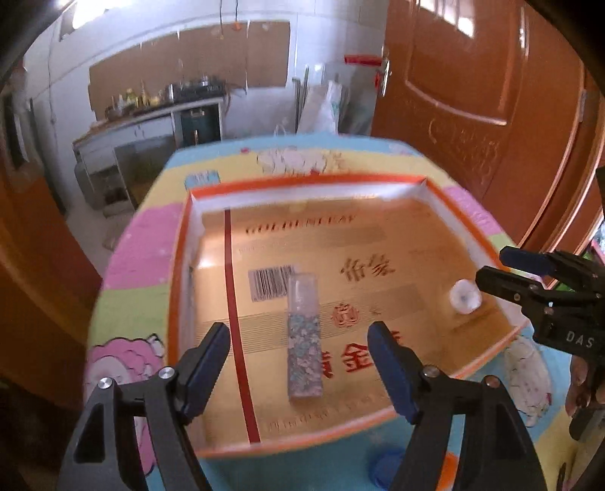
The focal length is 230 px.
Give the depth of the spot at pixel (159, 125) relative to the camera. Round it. 109 centimetres
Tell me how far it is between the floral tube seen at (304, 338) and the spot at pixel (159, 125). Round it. 163 centimetres
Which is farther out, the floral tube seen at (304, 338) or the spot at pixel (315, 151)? the spot at pixel (315, 151)
